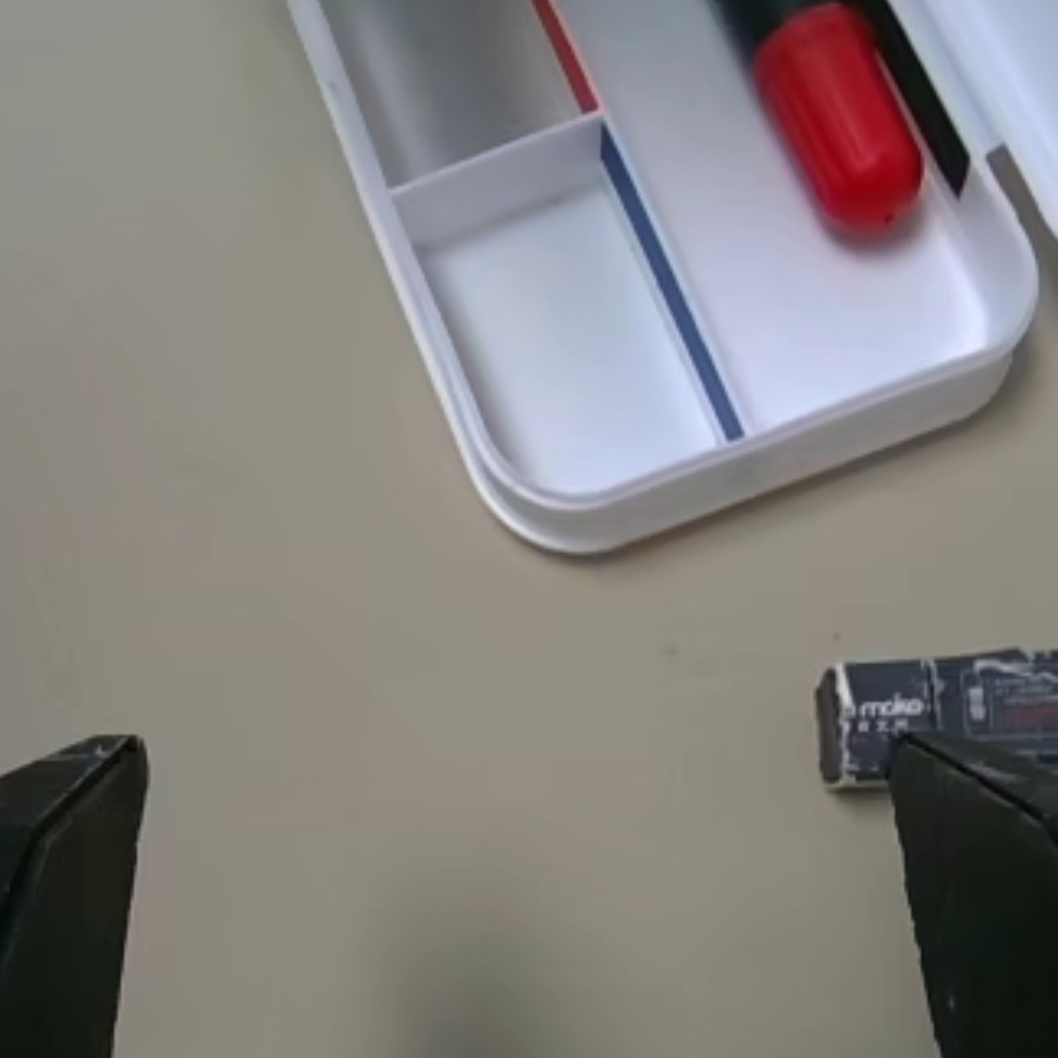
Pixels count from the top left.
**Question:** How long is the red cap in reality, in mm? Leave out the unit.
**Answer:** 36

